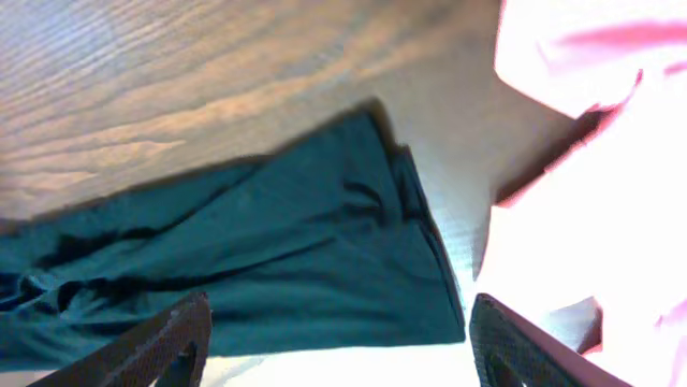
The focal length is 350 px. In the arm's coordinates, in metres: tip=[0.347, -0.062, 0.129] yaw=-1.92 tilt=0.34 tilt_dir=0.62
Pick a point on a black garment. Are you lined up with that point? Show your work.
Black garment: pixel (294, 234)
Going straight down, the gripper lands at: (402, 197)
Gap right in the image ≈ -0.077 m
Gap up in the image ≈ -0.036 m
Image right, in the arm's axes = (cos(yaw), sin(yaw)) = (cos(-1.92), sin(-1.92)) = (-0.342, -0.940)
Image up, in the arm's axes = (-sin(yaw), cos(yaw)) = (0.940, -0.342)
Move = gap right * image right + gap up * image up = -0.077 * (-0.342, -0.940) + (-0.036) * (0.940, -0.342) = (-0.008, 0.085) m
New position = tip + move = (0.347, -0.062) + (-0.008, 0.085) = (0.339, 0.023) m
Length of the move = sqrt((-0.008)^2 + 0.085^2) = 0.085 m
Lined up (within 0.02 m)? 0.085 >= 0.02, so no
